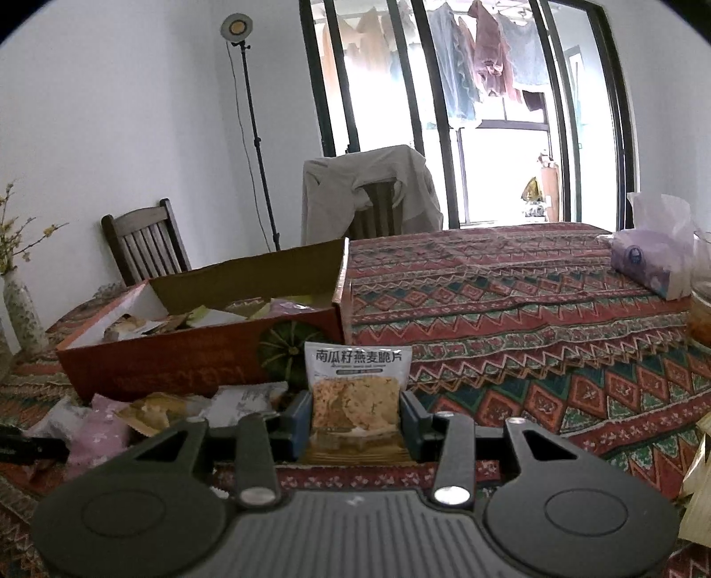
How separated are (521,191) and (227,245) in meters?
3.21

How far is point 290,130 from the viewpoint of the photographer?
1.72 m

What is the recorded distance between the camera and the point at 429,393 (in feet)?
0.77

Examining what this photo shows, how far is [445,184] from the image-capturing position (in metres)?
1.83

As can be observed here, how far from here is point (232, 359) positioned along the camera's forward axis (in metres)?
0.24

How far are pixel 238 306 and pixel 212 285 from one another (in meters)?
0.05

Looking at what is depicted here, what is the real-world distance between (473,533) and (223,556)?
4.1cm

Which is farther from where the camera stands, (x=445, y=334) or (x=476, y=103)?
(x=476, y=103)

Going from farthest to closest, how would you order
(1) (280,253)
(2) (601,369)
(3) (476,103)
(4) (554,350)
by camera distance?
(3) (476,103) > (1) (280,253) > (4) (554,350) > (2) (601,369)

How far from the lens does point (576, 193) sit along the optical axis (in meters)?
1.85

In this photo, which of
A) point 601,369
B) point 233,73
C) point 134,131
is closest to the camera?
point 601,369

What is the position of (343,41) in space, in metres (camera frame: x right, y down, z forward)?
(-0.091, -1.937, 1.681)

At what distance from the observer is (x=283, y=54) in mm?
1500

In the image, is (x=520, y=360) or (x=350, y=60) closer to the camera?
(x=520, y=360)

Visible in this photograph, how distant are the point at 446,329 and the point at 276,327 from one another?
0.17 m

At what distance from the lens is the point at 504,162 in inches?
121.76

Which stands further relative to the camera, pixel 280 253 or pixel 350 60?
pixel 350 60

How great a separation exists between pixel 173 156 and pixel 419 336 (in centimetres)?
147.1

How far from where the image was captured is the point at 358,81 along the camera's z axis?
179.8cm

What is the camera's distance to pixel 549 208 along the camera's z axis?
3.22 m

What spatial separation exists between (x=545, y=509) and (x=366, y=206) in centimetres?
122.7

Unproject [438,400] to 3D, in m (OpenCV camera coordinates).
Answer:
(0.058, 0.057, 0.227)

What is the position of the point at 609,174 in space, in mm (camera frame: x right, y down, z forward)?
(1975, -1144, 1819)
